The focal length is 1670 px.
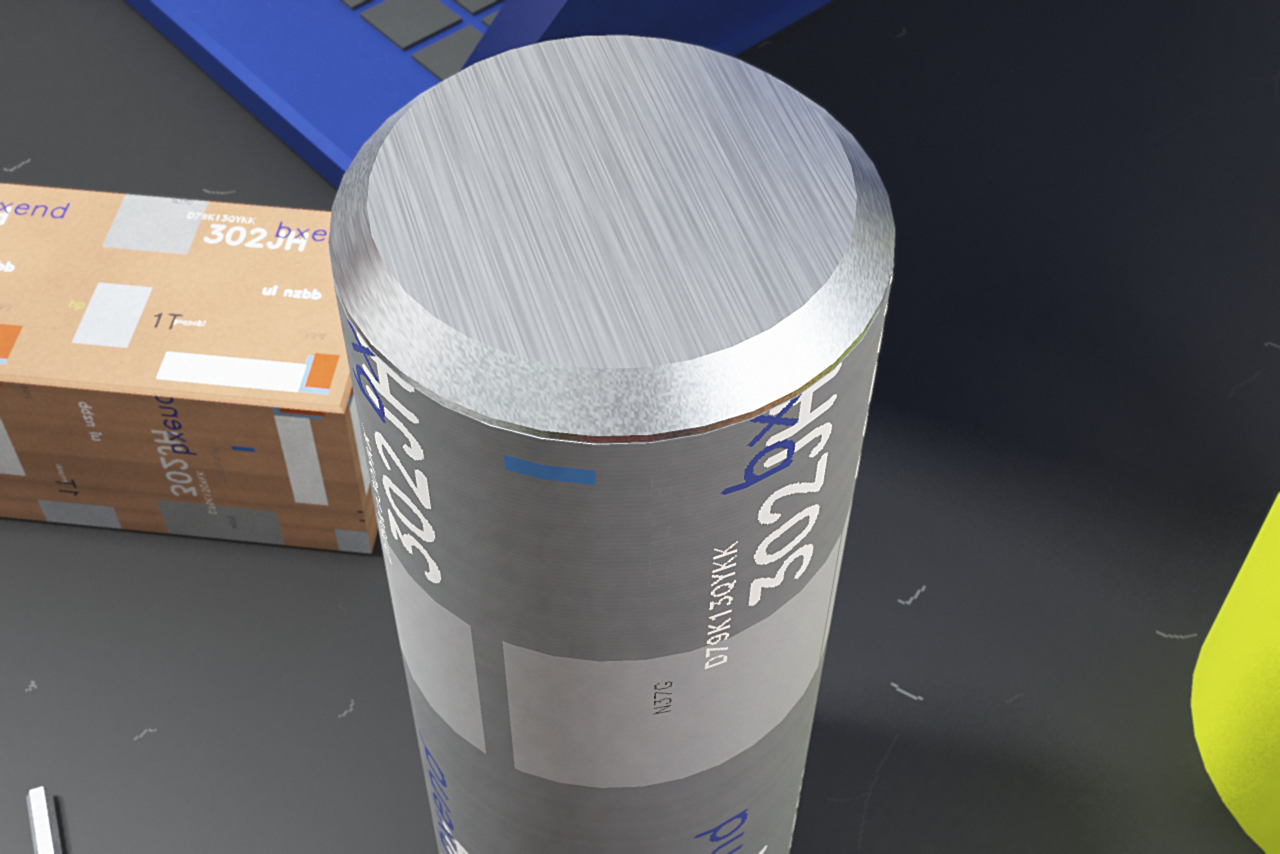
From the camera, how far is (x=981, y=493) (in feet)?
0.988

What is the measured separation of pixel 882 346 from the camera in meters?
0.324

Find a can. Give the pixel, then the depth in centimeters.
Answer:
(612,433), 14.0 centimeters

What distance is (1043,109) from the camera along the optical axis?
1.212 ft

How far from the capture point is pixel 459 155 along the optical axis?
0.514 feet

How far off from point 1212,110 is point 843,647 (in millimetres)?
167

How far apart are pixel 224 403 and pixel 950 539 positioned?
126 mm

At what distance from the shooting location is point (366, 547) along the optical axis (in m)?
0.289

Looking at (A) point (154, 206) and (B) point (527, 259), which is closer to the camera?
(B) point (527, 259)

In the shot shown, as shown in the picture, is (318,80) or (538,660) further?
(318,80)

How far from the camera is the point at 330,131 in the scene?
1.129 feet

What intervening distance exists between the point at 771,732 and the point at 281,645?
0.114m

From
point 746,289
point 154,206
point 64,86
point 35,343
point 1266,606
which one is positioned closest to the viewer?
point 746,289

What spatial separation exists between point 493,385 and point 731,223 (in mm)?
27

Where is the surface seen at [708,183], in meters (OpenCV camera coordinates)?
(0.006, -0.022, 0.155)

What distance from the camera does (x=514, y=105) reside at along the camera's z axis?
0.161m

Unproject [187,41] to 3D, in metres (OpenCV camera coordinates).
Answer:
(-0.100, -0.085, 0.370)

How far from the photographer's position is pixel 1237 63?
0.380 m
